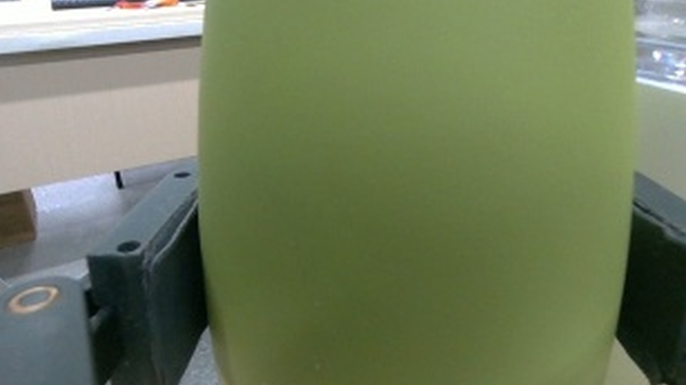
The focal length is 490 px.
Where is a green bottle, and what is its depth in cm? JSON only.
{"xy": [415, 152], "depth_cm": 5.5}
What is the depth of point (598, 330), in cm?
6.8
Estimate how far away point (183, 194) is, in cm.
8.6
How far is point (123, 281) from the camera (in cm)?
6.8
